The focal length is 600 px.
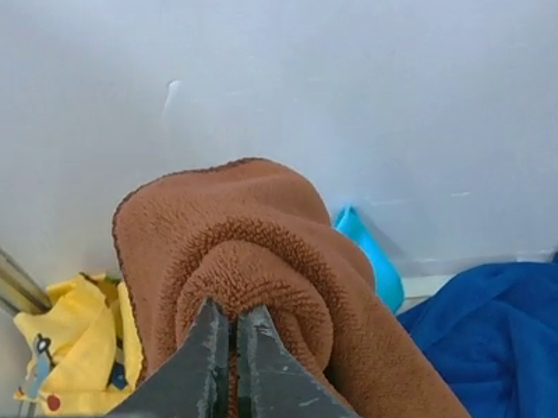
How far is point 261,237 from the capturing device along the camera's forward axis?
14.2cm

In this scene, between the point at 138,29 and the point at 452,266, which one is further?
the point at 452,266

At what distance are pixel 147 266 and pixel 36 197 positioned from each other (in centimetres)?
41.2

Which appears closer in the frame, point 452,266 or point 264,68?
point 264,68

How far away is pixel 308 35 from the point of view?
38.1cm

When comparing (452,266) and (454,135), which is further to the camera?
(452,266)

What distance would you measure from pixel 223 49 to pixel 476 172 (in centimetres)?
22.5

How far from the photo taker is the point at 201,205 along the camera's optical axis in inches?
5.69

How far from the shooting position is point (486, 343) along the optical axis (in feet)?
1.67

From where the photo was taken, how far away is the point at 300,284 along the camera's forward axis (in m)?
0.14

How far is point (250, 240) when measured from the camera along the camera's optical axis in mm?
142

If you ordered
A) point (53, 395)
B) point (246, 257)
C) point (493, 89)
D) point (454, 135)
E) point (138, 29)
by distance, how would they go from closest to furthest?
point (246, 257), point (138, 29), point (493, 89), point (454, 135), point (53, 395)

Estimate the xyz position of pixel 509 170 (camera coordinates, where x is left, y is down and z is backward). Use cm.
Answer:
(-17.9, -2.9, -48.6)

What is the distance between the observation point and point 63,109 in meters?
0.43

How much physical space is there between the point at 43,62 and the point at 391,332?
0.33m

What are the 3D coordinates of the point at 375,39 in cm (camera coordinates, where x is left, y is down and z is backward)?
(-5.9, -10.5, -38.4)

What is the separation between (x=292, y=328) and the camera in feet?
0.47

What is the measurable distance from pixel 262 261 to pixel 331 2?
0.858 ft

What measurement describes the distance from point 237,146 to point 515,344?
272 mm

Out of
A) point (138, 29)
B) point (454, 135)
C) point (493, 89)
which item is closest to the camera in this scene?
point (138, 29)

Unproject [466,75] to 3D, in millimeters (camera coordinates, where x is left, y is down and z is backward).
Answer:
(-122, -87, -409)

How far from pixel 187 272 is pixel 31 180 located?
406 millimetres

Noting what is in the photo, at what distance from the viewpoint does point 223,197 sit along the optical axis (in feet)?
0.48
